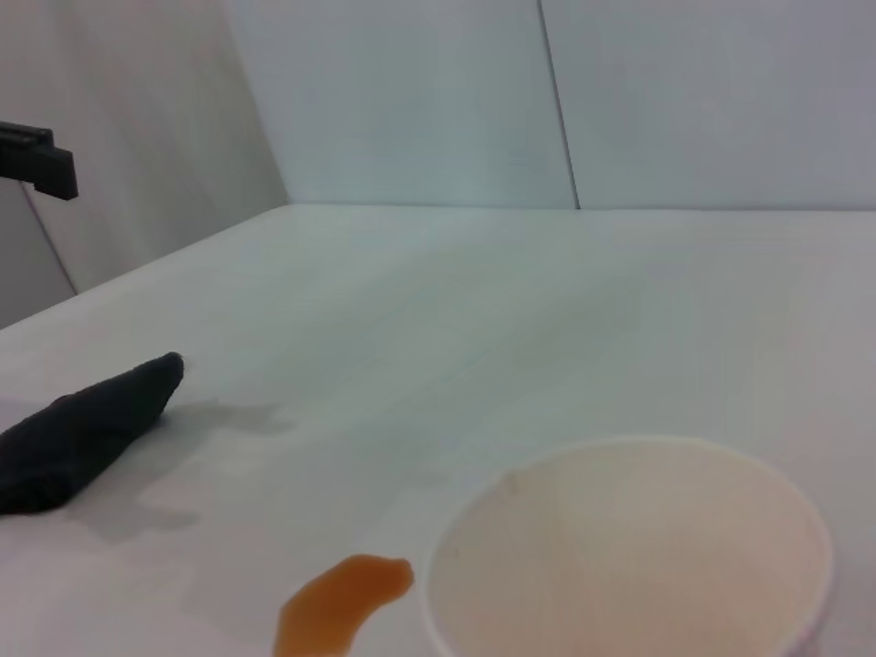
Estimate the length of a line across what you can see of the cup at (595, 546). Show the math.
Real size: about 12.3 cm
Endpoints: (437, 546), (832, 546)
Apparent size = 832 - 437 = 395 px
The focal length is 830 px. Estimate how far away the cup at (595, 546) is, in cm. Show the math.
Depth = focal length * real size / apparent size = 830 * 12.3 / 395 = 25.8 cm
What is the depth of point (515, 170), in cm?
62.7
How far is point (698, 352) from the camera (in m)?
0.369
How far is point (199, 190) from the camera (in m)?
1.316
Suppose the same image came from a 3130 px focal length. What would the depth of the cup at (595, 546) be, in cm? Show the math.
Depth = focal length * real size / apparent size = 3130 * 12.3 / 395 = 97.5 cm
